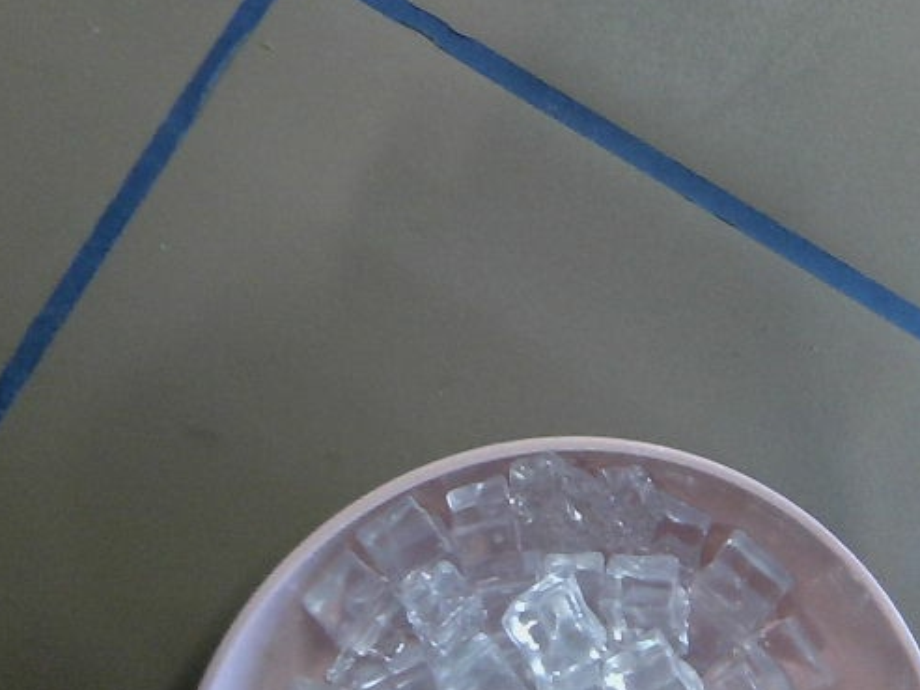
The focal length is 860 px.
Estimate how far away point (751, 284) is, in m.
0.301
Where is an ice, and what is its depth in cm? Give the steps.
Pixel: (443, 608)
Edge pixels: (423, 567), (460, 640)
Size in the image = √((460 - 423)² + (640 - 567)²) = 82 px
Real size ≈ 2.3 cm
Depth = focal length × real size / size in the image = 860 × 2.3 / 82 = 24.1 cm
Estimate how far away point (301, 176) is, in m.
0.296
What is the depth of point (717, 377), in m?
0.299
